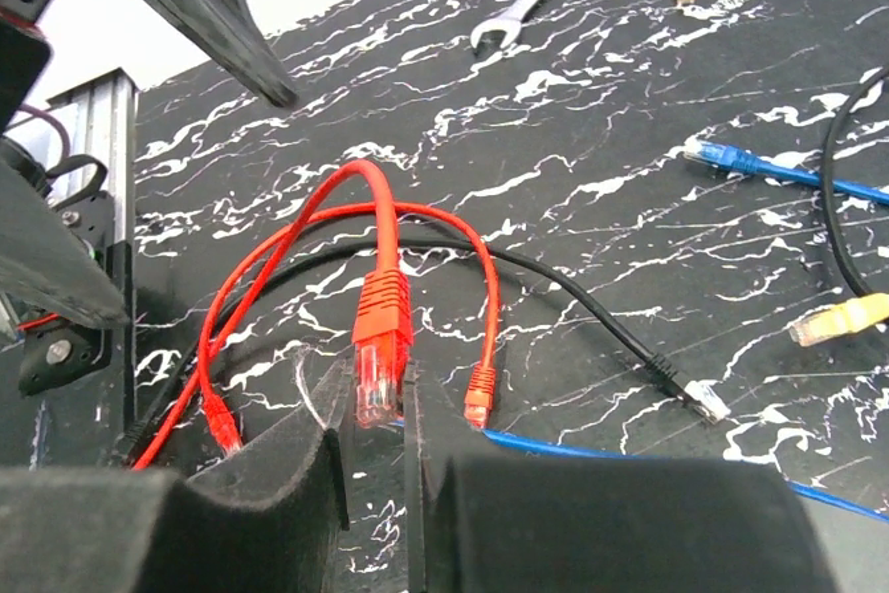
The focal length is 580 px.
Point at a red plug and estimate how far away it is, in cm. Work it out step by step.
Position in the image: (380, 332)
Endpoints: (357, 348), (408, 348)
Span in the image = 408 − 357 = 51 px
Physical span ≈ 1.3 cm
Depth = focal length × physical span / span in the image = 580 × 1.3 / 51 = 14.8 cm
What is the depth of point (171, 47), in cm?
64.2
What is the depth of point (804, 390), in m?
0.278
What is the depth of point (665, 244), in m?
0.343
